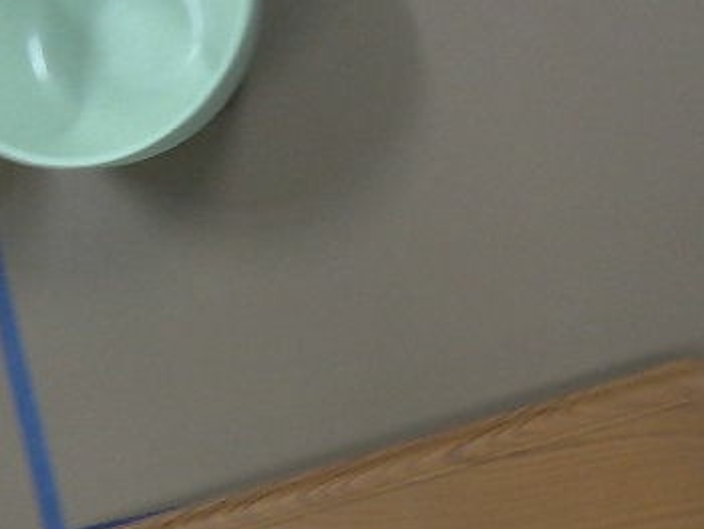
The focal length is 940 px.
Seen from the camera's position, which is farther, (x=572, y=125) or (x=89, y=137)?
(x=89, y=137)

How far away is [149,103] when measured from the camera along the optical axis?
38.3 cm

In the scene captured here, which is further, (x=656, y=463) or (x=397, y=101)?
(x=397, y=101)

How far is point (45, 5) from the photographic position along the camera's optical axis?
1.273 feet

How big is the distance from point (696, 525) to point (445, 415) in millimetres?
96

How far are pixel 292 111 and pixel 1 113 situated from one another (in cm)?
11.2

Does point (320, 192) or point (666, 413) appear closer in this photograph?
point (666, 413)

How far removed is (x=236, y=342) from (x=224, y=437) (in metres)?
0.04

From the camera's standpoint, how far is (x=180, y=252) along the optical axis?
381mm

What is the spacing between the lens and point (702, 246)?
34.0cm

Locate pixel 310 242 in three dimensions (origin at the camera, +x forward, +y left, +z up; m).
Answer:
(0.371, 0.016, 0.009)

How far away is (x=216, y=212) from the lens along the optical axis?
0.38m

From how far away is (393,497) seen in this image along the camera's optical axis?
13.51 inches

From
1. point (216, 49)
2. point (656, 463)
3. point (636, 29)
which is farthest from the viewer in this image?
point (216, 49)

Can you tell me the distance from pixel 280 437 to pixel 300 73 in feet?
0.48

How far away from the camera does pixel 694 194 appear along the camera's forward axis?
34.2 centimetres

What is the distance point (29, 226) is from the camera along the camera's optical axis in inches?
15.61

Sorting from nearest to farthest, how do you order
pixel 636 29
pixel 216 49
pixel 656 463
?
pixel 656 463
pixel 636 29
pixel 216 49

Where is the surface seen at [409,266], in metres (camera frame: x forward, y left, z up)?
(0.361, -0.022, -0.001)

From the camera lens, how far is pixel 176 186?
38.5cm

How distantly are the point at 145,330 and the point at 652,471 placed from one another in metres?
0.20

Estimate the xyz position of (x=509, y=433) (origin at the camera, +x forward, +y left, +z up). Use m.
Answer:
(0.338, -0.057, -0.062)

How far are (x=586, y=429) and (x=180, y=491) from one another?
16.1 cm
